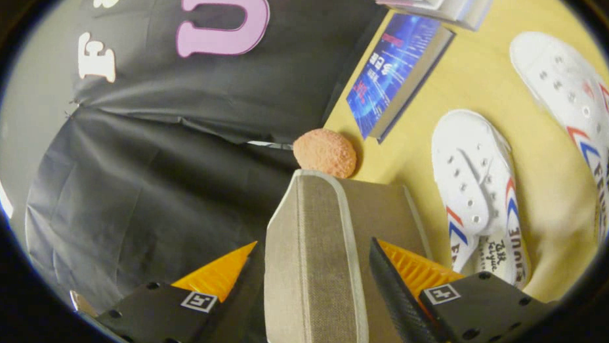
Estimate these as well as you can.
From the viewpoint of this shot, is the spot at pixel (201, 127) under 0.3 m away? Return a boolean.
false
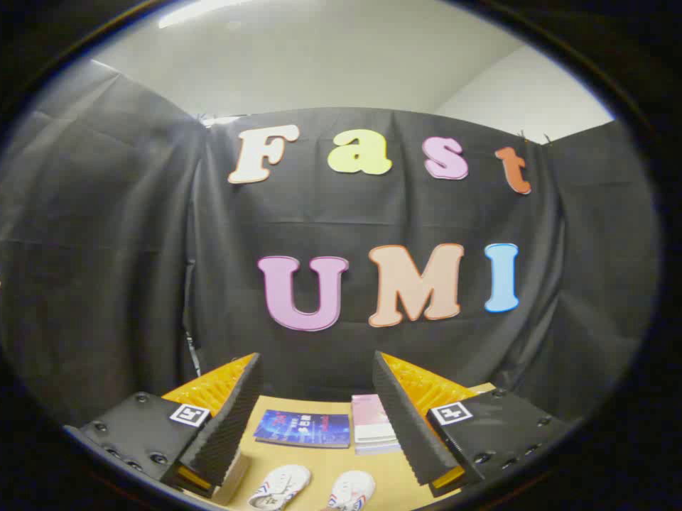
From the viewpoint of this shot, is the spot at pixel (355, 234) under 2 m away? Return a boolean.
true
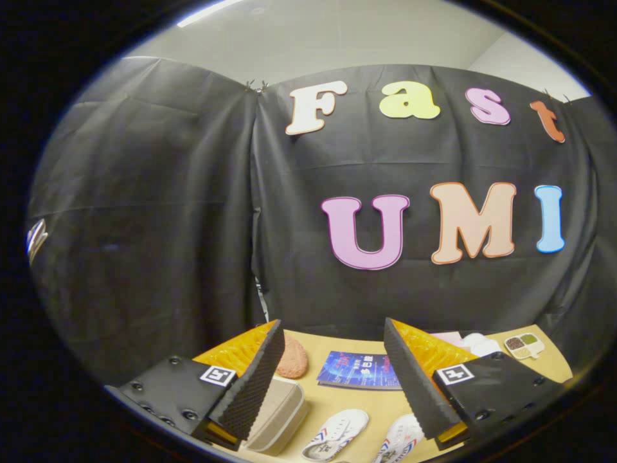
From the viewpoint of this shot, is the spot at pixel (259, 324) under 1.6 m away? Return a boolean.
true
